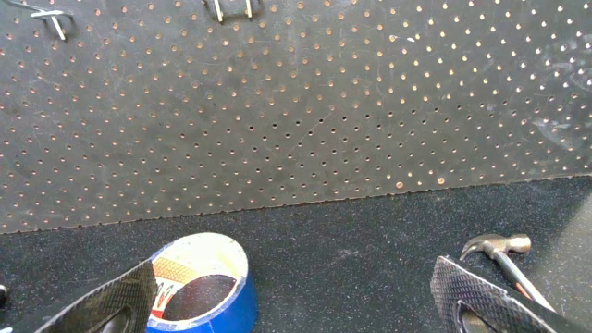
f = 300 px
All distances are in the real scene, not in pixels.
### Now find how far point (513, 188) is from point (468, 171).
~2.3 inches

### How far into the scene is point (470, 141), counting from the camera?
~13.8 inches

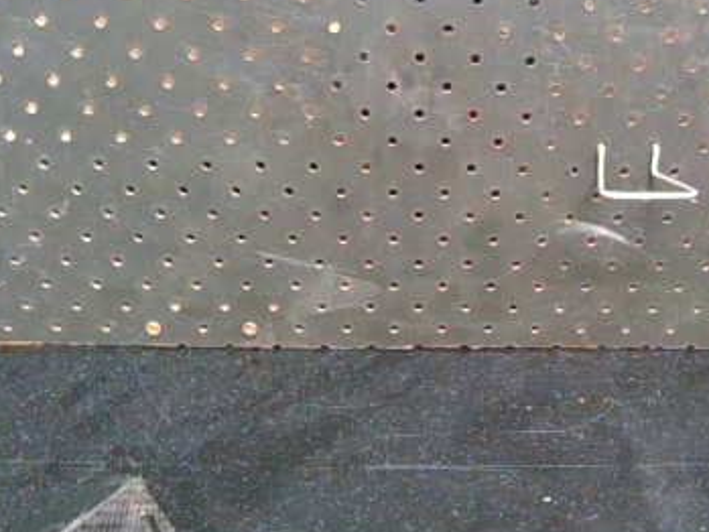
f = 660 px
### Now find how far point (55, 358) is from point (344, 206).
~6.9 inches

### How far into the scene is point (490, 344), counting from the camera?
~14.2 inches

